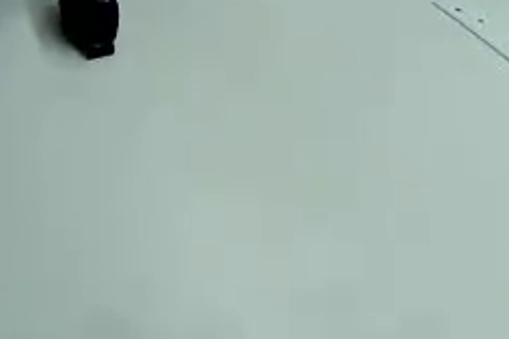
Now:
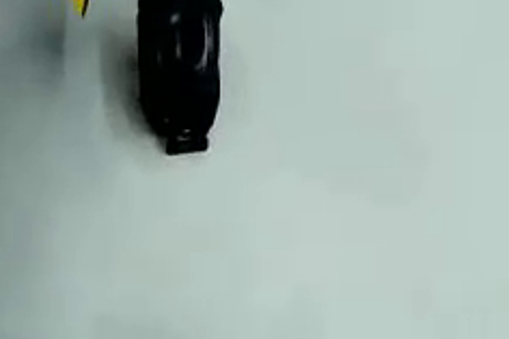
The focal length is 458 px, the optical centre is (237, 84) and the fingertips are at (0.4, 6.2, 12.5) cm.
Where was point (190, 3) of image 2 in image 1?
out of view
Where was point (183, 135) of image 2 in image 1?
[98, 43]
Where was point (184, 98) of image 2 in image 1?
[96, 21]
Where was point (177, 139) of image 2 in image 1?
[94, 46]
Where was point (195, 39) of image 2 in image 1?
out of view
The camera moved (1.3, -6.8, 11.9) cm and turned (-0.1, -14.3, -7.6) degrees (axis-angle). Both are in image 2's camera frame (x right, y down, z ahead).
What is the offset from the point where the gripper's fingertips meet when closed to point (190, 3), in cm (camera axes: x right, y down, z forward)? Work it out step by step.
Match in image 1: out of view, so can't triangulate
Depth ≈ 24.2 cm
Right of the camera = (x - centre x) × depth / focal length = (190 - 237) × 24.2 / 458 = -2.5 cm
Down from the camera = (y - centre y) × depth / focal length = (3 - 84) × 24.2 / 458 = -4.3 cm
From the fingertips = (right, down, depth) - fingertips = (-2.5, -4.3, 24.2) - (0.4, 6.2, 12.5) = (-2.9, -10.5, 11.7) cm
If I closed now, would that point be between the fingertips? no
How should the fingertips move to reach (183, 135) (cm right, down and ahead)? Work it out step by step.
Match in image 1: (98, 43)
Lens distortion: small
Corrected for the turn = (98, 43) rotated by (0.1, 14.3, 7.6) degrees = (222, 34)
Parallax in y = 34 - 135 = -101 px
Pixels from centre = 34 - 84 = -50 px
Depth = (focal length × move down - pixels from centre × move ahead) / parallax = (458 × (-6.8) - (-50) × 11.9) / (-101) = (-3114.4 - (-595)) / (-101) = -2519.4 / (-101) = 24.9 cm
Right of the camera = (x - centre x) × depth / focal length = (183 - 237) × 24.9 / 458 = -2.9 cm
Down from the camera = (y - centre y) × depth / focal length = (135 - 84) × 24.9 / 458 = 2.8 cm
From the fingertips = (right, down, depth) - fingertips = (-2.9, 2.8, 24.9) - (0.4, 6.2, 12.5) = (-3.3, -3.4, 12.4) cm
If I closed now, would that point be between the fingertips? no
